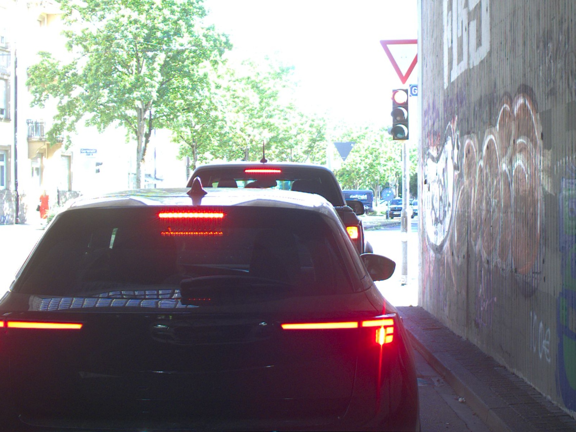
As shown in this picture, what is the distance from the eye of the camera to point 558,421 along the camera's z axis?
7.81 metres

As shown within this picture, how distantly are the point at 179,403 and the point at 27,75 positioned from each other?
58.5m

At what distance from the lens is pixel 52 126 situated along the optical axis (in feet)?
210

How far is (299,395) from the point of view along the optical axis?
14.3ft

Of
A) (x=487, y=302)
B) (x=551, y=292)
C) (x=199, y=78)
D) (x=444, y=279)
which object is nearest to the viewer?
(x=551, y=292)

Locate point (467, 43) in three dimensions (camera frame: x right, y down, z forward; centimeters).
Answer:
(184, -175, 1261)

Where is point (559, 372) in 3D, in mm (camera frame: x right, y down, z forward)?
(1857, 1061, 8396)

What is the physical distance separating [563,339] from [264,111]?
61658 millimetres

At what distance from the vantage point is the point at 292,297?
447 cm

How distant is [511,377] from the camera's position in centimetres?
974

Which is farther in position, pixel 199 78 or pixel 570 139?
pixel 199 78

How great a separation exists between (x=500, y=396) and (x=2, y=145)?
51861 mm

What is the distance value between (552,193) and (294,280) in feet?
14.8

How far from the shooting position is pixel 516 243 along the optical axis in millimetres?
9990

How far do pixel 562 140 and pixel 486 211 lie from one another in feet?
10.1

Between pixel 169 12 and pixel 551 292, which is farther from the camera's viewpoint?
pixel 169 12

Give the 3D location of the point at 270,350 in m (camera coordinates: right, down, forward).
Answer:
(-0.06, 0.47, 4.30)

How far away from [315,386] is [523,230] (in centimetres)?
565

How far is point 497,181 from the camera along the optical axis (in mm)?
10870

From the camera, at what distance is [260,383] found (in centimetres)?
430

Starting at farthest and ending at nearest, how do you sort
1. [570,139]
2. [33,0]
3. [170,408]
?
1. [33,0]
2. [570,139]
3. [170,408]

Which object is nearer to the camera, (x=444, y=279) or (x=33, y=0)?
(x=444, y=279)

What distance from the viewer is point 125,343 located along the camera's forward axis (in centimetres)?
434
